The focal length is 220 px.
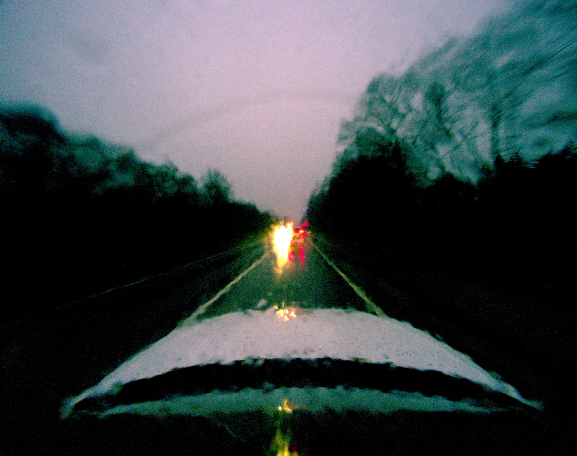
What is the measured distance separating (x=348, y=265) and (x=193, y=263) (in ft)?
23.7

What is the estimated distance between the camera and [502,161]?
21297 millimetres

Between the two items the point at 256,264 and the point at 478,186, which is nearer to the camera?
the point at 256,264

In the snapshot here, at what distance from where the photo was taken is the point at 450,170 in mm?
22570

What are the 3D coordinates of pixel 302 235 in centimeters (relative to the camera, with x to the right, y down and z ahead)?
(104, 82, 2160)

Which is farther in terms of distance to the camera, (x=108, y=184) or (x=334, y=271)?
(x=108, y=184)

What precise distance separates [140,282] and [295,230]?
1558 cm

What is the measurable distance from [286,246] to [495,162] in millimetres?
22143

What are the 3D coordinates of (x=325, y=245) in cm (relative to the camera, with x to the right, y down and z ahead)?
(279, 154, 1840)

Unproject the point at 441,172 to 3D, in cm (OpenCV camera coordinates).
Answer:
(1603, -572, 2326)

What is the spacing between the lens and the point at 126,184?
716 inches

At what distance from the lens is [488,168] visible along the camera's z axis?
21.8 metres

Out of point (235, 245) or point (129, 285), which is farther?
point (235, 245)

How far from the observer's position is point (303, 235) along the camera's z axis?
21613 mm

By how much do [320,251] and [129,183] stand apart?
1747 cm

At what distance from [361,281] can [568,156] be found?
32.8 ft

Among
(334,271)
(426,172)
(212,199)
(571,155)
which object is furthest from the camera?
(212,199)

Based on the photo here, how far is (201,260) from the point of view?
11772mm

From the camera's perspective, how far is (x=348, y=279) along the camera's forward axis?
6399 millimetres

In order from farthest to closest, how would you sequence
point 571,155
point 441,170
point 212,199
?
point 212,199 > point 441,170 > point 571,155

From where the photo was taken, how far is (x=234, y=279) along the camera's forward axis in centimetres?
644

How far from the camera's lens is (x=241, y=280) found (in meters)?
6.69

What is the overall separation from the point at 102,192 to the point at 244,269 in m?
19.4
